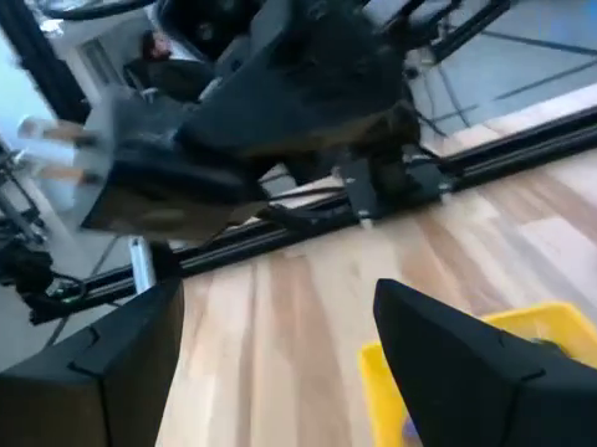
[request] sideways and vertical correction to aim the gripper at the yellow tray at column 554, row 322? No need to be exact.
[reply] Right by 21 centimetres, down by 11 centimetres
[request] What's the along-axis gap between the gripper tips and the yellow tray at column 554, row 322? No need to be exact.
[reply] 15 centimetres
